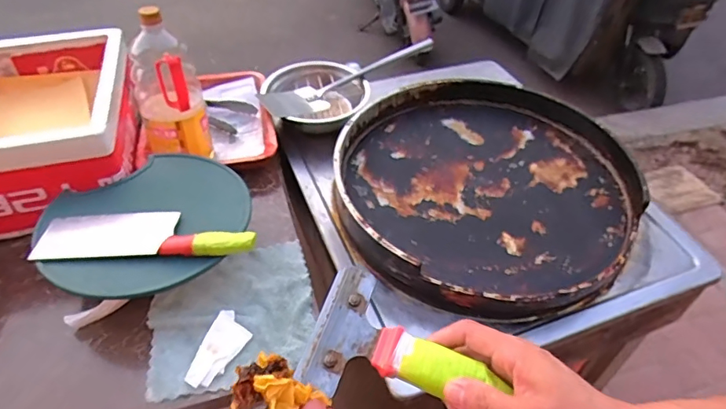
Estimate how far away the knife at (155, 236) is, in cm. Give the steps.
Opposite edges: (38, 240), (257, 234)
Physical size across the view ≈ 31.2 cm
Apparent size = √((257 - 38)² + (240 - 234)²) = 219 px
Focal length ≈ 500 px
Distance = focal length × physical size / apparent size = 500 × 31.2 / 219 = 71.2 cm
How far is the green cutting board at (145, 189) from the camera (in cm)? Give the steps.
Opposite edges: (37, 270), (248, 186)
Physical size across the view ≈ 34.0 cm
Apparent size = √((248 - 37)² + (270 - 186)²) = 227 px
Distance = focal length × physical size / apparent size = 500 × 34.0 / 227 = 74.9 cm
